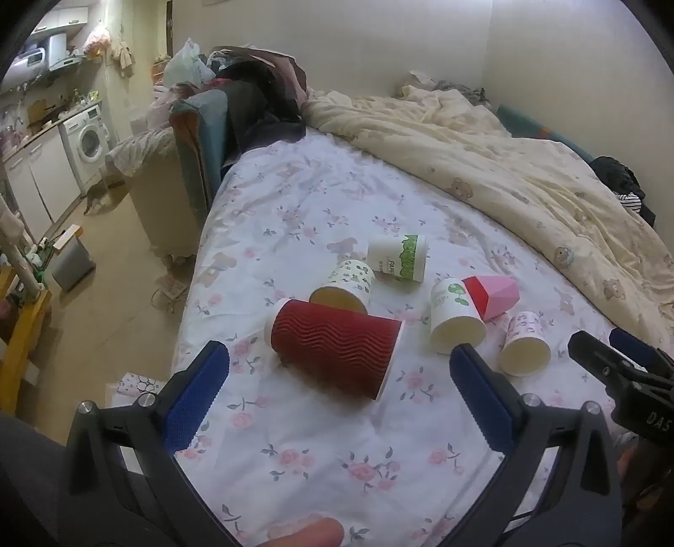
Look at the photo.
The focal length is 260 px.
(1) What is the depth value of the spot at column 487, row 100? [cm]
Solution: 127.0 cm
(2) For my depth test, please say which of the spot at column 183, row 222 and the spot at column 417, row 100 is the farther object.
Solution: the spot at column 417, row 100
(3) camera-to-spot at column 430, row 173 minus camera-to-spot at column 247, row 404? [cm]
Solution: 36.1 cm
